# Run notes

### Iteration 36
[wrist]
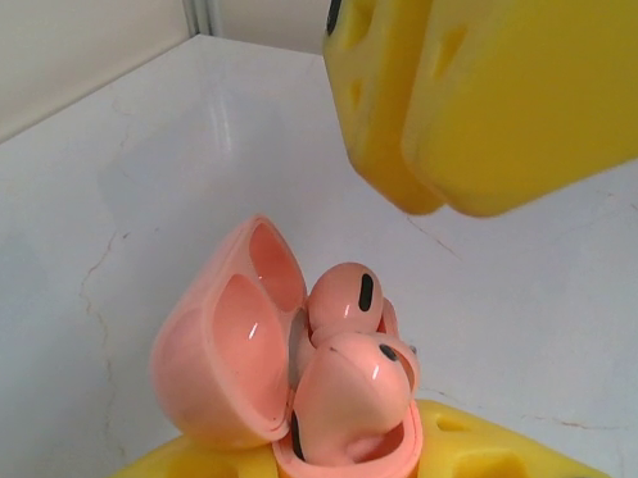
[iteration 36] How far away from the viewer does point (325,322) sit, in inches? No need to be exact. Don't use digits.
four inches

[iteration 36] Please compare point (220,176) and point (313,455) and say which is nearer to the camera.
point (313,455)


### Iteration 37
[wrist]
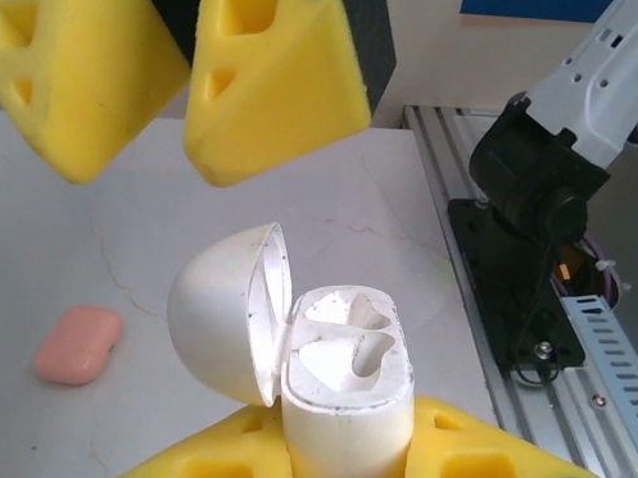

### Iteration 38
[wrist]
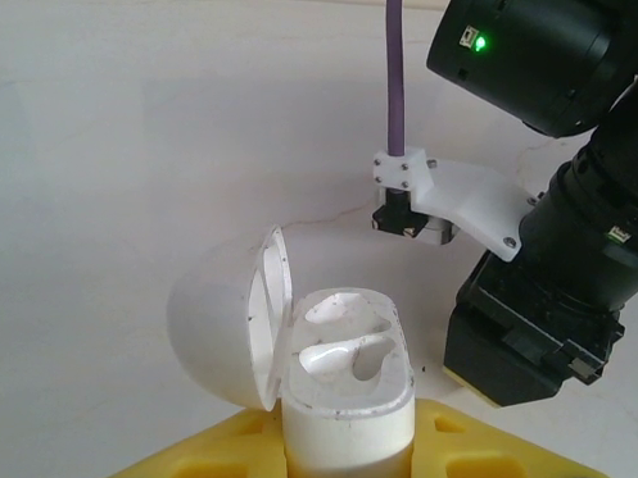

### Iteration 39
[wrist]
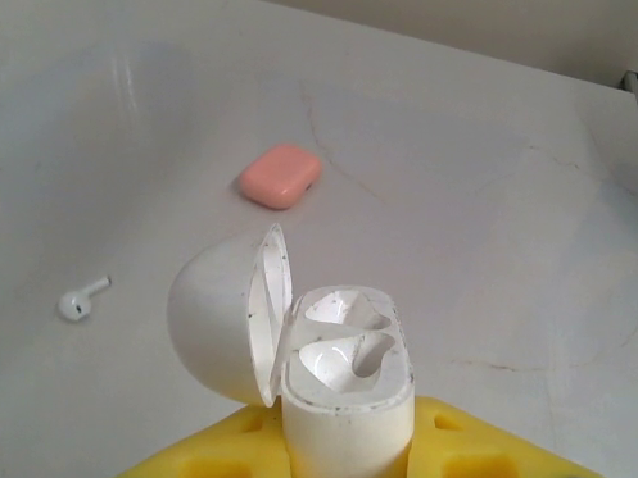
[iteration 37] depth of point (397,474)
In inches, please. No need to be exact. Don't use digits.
three inches

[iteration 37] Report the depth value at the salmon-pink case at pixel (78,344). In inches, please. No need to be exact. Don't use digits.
fourteen inches

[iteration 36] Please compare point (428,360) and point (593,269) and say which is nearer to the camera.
point (428,360)

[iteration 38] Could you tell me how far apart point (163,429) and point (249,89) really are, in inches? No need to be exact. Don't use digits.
eleven inches

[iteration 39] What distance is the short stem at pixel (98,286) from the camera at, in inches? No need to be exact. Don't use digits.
twelve inches

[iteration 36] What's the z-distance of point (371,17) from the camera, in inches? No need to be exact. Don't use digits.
three inches

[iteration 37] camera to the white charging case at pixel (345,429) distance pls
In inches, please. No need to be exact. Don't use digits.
three inches

